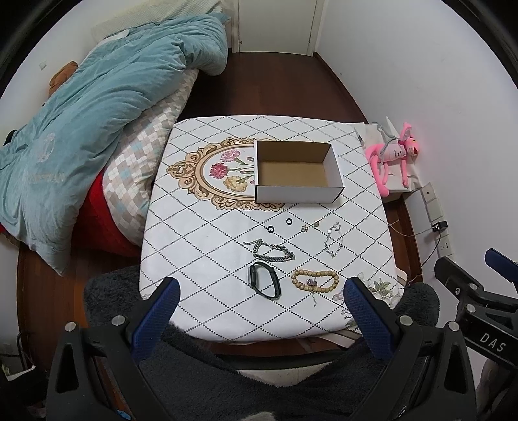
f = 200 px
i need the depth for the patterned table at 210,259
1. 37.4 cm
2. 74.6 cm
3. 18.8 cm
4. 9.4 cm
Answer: 1. 37.4 cm
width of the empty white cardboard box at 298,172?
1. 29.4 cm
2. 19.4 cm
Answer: 2. 19.4 cm
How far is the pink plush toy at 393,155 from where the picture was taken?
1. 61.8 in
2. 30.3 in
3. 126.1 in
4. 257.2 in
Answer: 2. 30.3 in
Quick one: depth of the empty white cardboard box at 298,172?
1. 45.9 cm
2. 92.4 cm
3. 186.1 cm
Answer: 1. 45.9 cm
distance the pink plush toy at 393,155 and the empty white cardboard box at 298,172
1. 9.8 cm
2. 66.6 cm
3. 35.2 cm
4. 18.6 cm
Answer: 2. 66.6 cm
